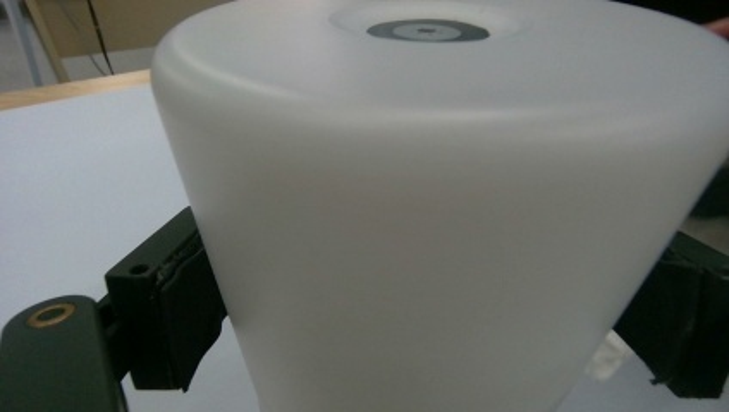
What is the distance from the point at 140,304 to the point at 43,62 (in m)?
1.796

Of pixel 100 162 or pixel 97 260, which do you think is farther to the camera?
pixel 100 162

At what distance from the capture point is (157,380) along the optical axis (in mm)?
72

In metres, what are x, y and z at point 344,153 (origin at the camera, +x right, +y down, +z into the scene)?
(-0.002, -0.006, 0.042)

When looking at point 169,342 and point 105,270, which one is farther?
point 105,270

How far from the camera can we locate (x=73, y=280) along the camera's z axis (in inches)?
7.10

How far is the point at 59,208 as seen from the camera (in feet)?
0.712

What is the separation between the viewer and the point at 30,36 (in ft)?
4.210

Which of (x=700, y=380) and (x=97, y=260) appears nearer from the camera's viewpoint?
(x=700, y=380)

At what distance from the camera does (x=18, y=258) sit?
0.188 metres

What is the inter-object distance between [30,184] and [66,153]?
36mm

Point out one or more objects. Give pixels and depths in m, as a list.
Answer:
- cup (430,196): 0.043 m

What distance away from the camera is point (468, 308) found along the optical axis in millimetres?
51

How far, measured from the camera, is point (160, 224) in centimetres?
21.4

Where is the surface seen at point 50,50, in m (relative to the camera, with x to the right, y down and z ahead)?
(-1.061, -0.527, 1.253)

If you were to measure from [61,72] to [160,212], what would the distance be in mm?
1542

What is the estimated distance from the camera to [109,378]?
5.1cm
